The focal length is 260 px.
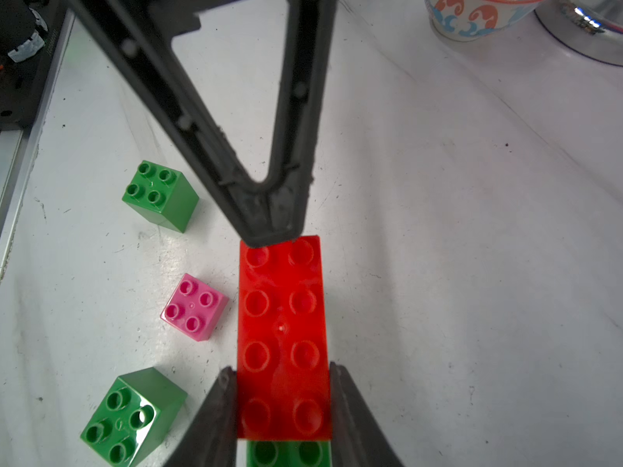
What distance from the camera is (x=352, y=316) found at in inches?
7.56

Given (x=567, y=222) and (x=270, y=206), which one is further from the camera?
(x=567, y=222)

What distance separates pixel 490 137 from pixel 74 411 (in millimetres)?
379

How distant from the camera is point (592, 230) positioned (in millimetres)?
230

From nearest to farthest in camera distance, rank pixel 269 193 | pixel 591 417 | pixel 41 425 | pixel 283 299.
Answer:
pixel 269 193 → pixel 283 299 → pixel 41 425 → pixel 591 417

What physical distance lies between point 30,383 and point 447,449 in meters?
0.28

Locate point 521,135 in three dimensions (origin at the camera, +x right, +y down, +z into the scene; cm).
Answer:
(18.5, -8.1, 25.4)

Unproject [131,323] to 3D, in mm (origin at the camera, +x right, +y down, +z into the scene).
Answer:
(-131, 61, 176)

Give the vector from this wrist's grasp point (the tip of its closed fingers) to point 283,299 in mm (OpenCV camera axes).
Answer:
(-1, -28, 0)

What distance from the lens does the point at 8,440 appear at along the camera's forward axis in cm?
14.8

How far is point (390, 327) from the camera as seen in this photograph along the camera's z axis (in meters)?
0.19

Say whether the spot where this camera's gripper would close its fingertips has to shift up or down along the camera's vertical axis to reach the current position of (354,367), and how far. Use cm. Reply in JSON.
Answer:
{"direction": "down", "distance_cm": 3.4}

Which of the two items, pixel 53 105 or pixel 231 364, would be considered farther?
pixel 53 105

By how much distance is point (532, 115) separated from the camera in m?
0.26

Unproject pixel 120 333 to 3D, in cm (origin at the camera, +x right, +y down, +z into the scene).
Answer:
(-13.7, 6.7, 17.3)

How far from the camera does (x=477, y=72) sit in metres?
0.27

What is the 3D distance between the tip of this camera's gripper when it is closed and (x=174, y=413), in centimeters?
11.2

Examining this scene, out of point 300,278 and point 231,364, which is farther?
point 231,364

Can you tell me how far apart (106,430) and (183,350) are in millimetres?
56

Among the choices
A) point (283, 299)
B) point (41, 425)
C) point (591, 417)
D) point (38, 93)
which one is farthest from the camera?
point (38, 93)

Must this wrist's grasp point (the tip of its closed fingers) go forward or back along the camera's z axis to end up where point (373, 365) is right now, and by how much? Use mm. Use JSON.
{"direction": "forward", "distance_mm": 89}

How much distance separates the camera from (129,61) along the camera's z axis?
0.151ft

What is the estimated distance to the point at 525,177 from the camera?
241 mm

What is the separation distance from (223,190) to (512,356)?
0.22m

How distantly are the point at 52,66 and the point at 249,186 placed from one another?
0.34 m

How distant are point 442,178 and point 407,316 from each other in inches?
4.50

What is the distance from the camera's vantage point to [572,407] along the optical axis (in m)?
0.19
